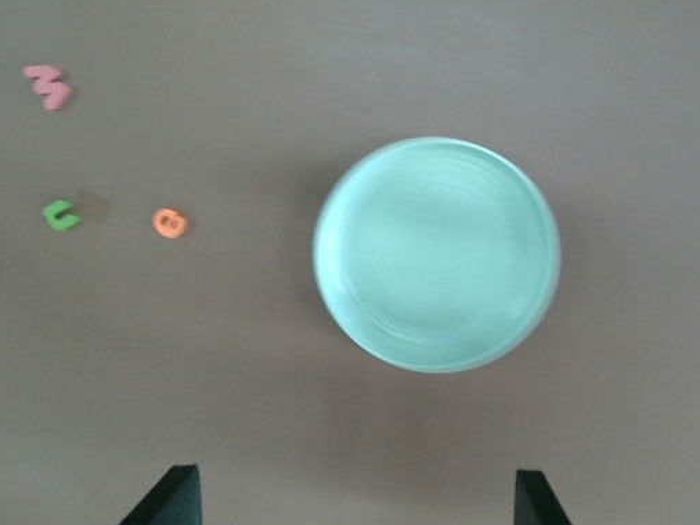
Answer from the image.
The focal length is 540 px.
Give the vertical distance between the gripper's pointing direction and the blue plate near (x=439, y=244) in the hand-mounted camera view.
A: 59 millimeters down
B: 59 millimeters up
B
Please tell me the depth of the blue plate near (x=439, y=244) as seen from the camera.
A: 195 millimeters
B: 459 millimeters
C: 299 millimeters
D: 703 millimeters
B
